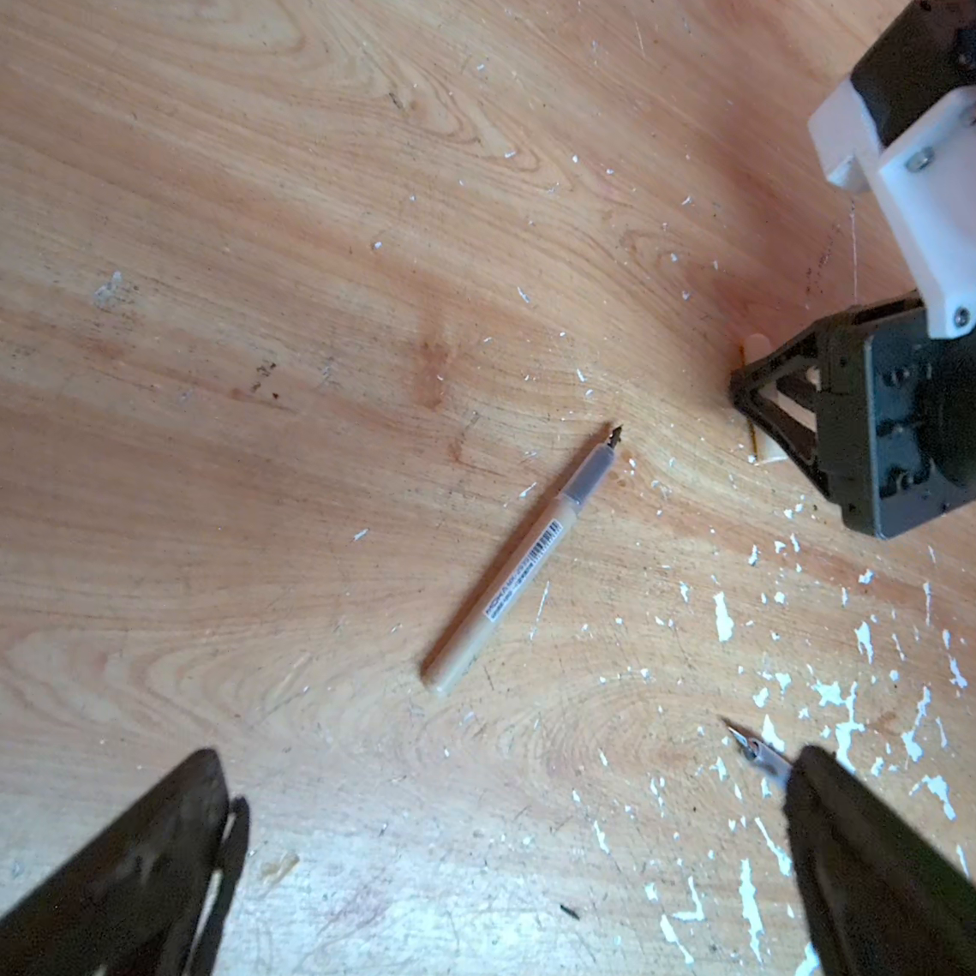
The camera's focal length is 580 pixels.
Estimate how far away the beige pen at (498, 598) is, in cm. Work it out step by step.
Physical size ≈ 11.2 cm
Edge pixels: (430, 687), (614, 451)
Size in pixels = √((614 − 430)² + (687 − 451)²) = 299 px
Distance from the camera = focal length × physical size ÷ size in pixels = 580 × 11.2 ÷ 299 = 21.7 cm
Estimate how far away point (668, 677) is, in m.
0.246
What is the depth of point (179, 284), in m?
0.187
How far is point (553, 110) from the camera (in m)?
0.261
